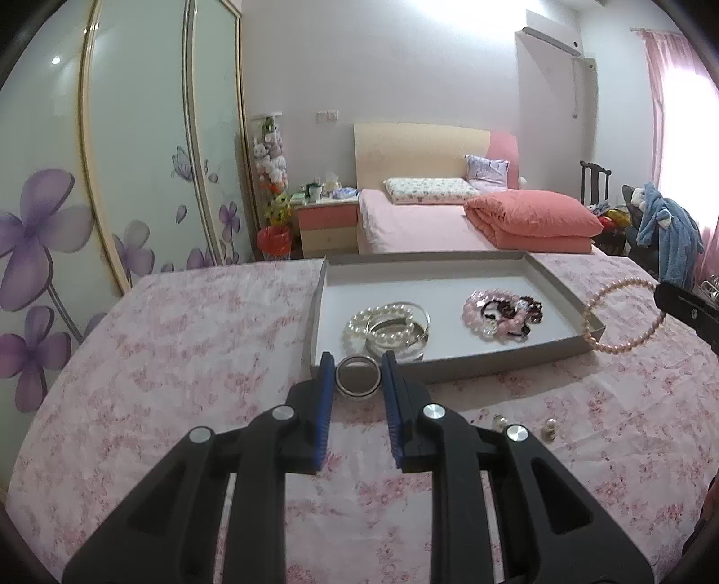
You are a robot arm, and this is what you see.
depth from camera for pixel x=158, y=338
0.294 meters
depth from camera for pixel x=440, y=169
2.068 meters
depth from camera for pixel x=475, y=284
0.374 meters
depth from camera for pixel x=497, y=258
0.398 meters
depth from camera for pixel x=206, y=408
0.212 meters
